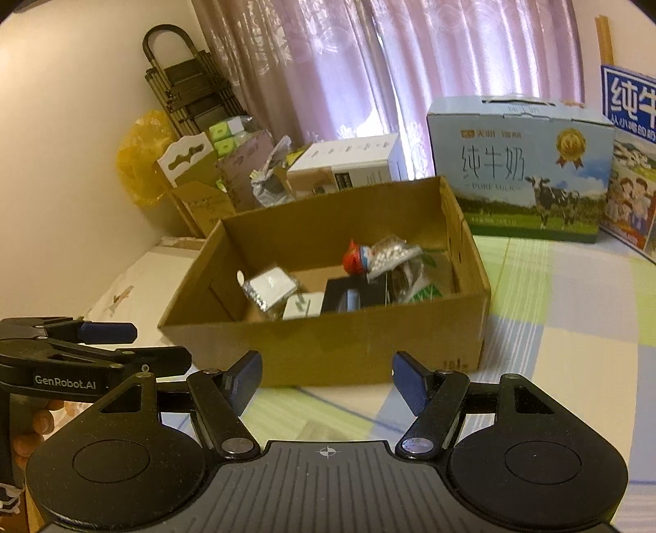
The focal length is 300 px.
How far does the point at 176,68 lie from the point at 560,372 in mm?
2001

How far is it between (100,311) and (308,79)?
1.533 m

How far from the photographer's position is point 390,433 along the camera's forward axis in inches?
10.73

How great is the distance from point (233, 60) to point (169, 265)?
124.1 cm

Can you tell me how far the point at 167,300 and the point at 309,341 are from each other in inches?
39.68

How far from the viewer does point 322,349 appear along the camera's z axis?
0.275 metres

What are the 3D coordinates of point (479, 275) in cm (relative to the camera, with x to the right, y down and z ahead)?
(12.2, -0.7, 22.6)

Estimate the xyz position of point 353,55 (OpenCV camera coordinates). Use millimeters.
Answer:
(115, -1029, 1102)

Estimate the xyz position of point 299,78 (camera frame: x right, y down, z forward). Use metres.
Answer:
(-0.141, -1.038, 1.298)

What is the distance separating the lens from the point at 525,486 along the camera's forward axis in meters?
0.039

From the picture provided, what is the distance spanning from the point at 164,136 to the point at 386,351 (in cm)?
146.5

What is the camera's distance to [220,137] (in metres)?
1.232

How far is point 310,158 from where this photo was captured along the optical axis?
1.658 ft

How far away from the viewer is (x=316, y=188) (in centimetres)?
49.2

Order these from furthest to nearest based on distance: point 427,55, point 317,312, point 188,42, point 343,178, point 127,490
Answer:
point 188,42 → point 427,55 → point 343,178 → point 317,312 → point 127,490

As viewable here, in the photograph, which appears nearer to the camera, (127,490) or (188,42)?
(127,490)

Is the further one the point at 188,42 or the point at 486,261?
the point at 188,42

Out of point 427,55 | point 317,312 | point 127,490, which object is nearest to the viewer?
point 127,490

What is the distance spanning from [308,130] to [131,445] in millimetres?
1694

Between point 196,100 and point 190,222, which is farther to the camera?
point 196,100

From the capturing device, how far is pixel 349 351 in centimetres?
27.3

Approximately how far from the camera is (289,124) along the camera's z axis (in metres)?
1.532

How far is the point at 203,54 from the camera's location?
1.372 m
